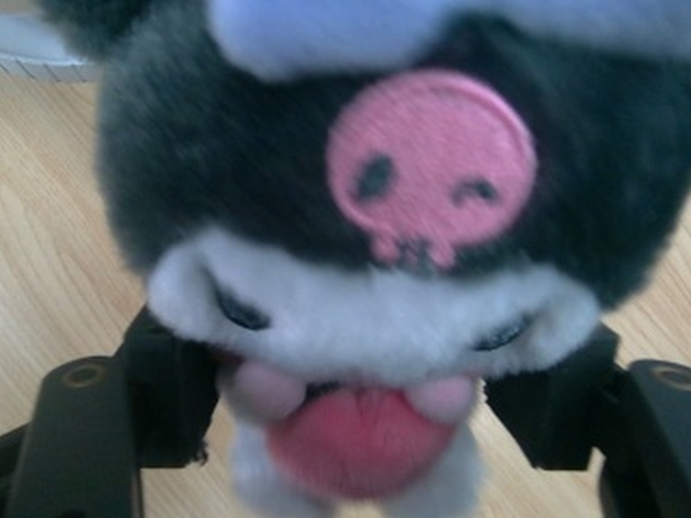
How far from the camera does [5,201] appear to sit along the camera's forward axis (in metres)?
0.177

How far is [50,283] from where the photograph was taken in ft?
0.590

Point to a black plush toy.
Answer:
(409, 171)

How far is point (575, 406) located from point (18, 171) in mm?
205

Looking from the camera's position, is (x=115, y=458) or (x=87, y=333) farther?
(x=87, y=333)

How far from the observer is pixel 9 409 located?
175 mm

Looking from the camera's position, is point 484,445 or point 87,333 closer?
point 87,333

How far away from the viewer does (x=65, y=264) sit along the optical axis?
181 millimetres

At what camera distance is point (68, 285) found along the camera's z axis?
181mm

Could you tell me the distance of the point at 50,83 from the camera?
18.2 centimetres

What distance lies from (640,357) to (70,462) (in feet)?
0.839

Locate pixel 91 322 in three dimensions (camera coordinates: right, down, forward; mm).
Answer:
(-104, 26, 183)

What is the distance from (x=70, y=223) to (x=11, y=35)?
0.074 metres

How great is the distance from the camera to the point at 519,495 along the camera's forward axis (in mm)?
222

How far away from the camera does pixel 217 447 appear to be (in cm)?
19.3

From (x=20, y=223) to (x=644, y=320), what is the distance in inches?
11.21

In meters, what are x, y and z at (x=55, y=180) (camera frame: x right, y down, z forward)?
(-0.119, -0.032, 0.181)

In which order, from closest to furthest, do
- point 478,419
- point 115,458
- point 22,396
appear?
point 115,458 → point 22,396 → point 478,419
